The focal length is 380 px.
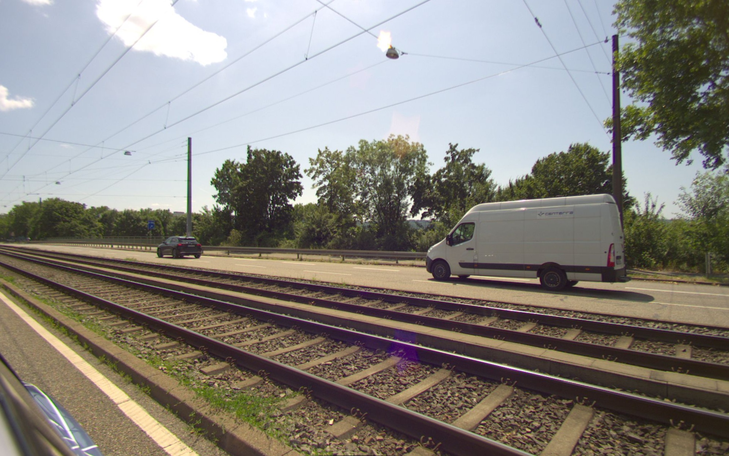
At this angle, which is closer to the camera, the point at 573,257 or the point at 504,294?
the point at 504,294

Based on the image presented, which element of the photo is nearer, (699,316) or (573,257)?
(699,316)

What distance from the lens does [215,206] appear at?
4422 centimetres

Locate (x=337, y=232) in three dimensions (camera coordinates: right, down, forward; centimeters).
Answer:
(-188, 47, 3295)

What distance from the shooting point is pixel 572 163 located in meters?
37.9

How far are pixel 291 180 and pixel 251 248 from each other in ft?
25.3

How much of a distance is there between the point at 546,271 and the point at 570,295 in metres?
0.97

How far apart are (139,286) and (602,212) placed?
13.0m

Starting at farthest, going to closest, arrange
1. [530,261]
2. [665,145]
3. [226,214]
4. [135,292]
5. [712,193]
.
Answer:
1. [226,214]
2. [712,193]
3. [665,145]
4. [530,261]
5. [135,292]

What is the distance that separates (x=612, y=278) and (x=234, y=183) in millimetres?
40456

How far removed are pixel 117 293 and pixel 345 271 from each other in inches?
389

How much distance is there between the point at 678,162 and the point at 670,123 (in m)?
2.46

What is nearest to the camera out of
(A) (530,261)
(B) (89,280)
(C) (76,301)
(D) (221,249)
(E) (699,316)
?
(E) (699,316)

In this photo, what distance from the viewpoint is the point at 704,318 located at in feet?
22.6

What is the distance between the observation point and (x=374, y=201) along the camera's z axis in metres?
29.4

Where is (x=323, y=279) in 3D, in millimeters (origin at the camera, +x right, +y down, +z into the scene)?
(-1307, 1880, 13869)

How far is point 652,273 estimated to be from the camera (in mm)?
9507

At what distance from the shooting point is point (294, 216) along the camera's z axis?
39.5 m

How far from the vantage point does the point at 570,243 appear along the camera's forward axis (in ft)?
35.3

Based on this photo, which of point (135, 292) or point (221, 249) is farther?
point (221, 249)

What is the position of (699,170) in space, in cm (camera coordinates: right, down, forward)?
(2095, -339, 2331)

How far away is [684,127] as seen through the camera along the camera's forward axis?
58.3 feet

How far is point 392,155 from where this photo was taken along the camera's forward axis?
29079 mm
